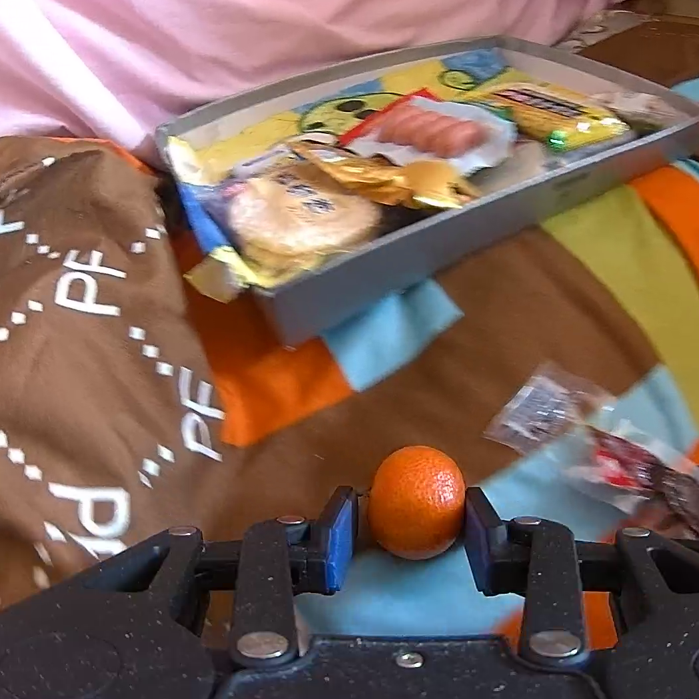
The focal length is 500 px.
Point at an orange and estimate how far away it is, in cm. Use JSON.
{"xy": [416, 492], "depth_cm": 13.8}
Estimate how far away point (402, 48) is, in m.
0.39
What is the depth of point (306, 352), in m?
0.23
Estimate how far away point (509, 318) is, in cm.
22.3
